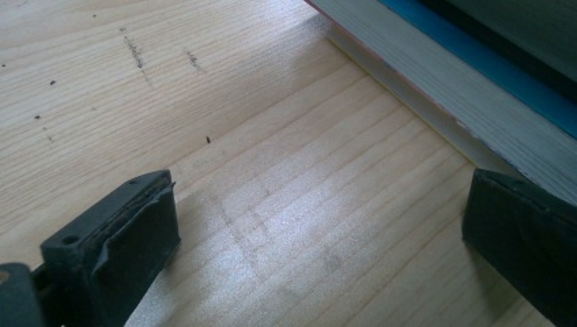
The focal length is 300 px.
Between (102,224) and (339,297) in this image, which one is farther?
(339,297)

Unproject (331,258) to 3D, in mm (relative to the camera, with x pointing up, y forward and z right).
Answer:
(-30, 94, 13)

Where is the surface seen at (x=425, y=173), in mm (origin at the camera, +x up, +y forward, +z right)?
(-4, 106, 49)

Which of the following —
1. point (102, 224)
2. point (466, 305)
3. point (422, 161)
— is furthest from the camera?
point (422, 161)

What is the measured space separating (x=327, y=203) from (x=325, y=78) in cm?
5.6

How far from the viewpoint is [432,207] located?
10.1cm

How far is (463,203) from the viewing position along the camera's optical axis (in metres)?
0.101

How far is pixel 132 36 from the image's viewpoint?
138mm

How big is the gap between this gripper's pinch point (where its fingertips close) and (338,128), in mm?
23

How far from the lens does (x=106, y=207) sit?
2.57 inches

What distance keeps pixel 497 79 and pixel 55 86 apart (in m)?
0.163

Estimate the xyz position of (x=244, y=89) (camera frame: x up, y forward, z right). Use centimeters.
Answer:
(3.1, 12.3, -1.9)

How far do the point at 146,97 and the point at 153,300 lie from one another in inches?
3.10

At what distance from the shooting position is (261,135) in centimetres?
11.4

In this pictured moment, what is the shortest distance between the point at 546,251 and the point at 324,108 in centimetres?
8.1

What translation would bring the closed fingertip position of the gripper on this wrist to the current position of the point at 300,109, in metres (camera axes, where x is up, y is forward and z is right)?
(0.029, 0.005, -0.005)

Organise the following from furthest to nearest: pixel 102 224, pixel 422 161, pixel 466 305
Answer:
pixel 422 161, pixel 466 305, pixel 102 224

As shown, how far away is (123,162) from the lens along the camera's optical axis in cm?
10.9

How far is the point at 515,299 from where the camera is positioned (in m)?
0.088

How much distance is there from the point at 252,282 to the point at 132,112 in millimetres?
82

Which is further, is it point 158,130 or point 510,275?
point 158,130

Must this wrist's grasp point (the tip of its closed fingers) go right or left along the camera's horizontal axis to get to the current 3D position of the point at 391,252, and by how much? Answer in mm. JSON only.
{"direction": "right", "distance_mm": 23}

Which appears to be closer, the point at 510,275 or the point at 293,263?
the point at 510,275

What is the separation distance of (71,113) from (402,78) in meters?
0.130

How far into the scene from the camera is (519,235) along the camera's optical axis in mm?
68

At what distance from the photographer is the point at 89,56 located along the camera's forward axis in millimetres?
133

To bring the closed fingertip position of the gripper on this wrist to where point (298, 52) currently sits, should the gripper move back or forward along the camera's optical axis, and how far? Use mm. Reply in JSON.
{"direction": "forward", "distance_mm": 19}
